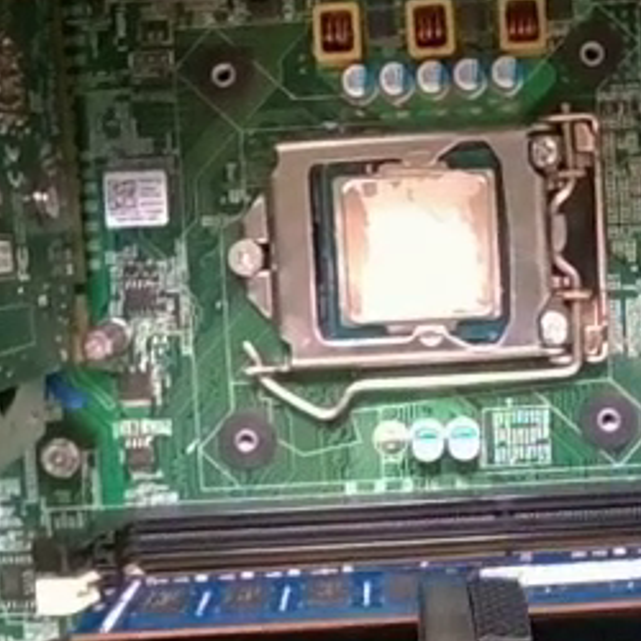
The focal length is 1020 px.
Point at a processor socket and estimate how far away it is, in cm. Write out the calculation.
Location: (398, 249)
Edge pixels: (247, 285), (604, 252)
Span in pixels = √((604 - 247)² + (285 - 252)²) = 359 px
Physical span ≈ 7.3 cm
Distance = focal length · physical span / span in pixels = 1020 · 7.3 / 359 = 20.7 cm
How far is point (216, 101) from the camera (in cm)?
20.7
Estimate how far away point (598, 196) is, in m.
0.20
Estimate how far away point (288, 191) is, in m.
0.20
